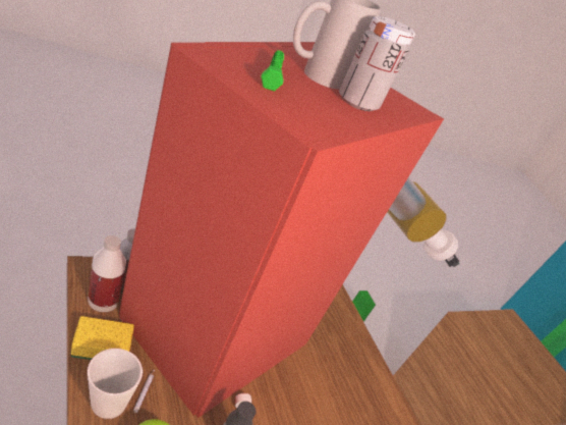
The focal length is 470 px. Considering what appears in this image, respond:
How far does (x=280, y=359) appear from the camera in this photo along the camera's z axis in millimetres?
962

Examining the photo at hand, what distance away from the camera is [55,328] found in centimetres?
179.1

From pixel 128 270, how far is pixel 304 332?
14.97 inches

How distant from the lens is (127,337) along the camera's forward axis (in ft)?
2.758

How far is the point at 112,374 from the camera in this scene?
77.8cm

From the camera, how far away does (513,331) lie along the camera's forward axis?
1839 millimetres

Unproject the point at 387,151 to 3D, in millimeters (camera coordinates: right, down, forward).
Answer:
(138, -81, 646)

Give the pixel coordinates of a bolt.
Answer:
(274, 72)

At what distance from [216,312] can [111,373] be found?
0.828ft

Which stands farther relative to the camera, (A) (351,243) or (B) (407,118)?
(A) (351,243)

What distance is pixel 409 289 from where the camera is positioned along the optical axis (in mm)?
2812

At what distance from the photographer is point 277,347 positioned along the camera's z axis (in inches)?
34.79

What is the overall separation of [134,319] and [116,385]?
129 mm

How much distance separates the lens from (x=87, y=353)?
80.9cm

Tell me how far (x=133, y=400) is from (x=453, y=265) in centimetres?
90.4

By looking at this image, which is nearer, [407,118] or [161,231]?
[407,118]

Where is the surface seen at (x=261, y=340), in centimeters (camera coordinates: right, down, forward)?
(-3.7, 21.8, 78.5)

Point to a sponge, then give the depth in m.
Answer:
(100,336), 0.821 m
